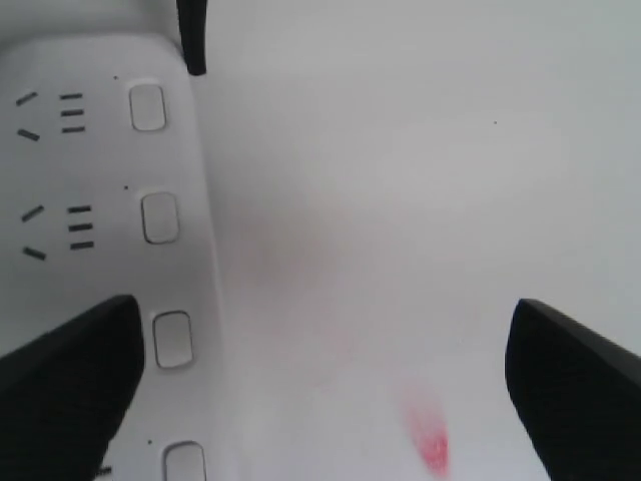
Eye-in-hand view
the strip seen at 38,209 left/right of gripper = left
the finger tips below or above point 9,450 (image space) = above
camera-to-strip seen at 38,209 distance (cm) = 16.6
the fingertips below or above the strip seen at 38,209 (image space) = below
